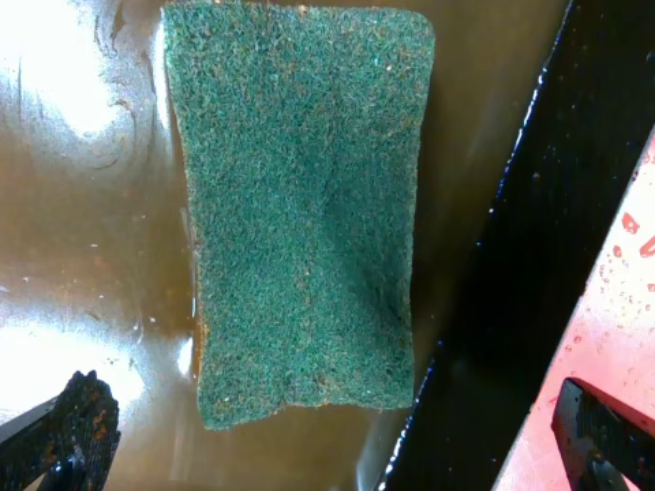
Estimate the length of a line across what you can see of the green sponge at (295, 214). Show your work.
Physical span ≈ 5.9 cm
Edges: (191, 214), (414, 214)
Apparent span = 414 - 191 = 223 px
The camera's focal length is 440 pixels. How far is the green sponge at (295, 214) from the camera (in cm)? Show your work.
Distance from the camera = focal length · physical span / apparent span = 440 · 5.9 / 223 = 11.6 cm
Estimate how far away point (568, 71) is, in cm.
11.4
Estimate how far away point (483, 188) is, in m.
0.13
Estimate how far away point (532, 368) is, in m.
0.10
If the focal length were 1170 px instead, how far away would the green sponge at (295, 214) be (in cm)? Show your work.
Distance from the camera = focal length · physical span / apparent span = 1170 · 5.9 / 223 = 31.0 cm
